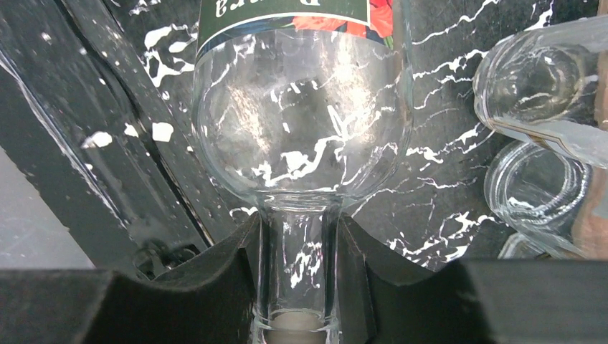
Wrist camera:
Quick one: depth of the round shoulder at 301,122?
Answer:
95 mm
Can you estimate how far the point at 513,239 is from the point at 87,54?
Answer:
441 mm
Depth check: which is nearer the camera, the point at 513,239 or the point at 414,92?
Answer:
the point at 414,92
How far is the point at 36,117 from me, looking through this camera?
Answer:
274 mm
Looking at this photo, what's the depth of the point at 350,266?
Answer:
92 mm
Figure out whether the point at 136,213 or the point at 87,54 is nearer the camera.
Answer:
the point at 87,54
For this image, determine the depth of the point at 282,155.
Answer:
98 mm
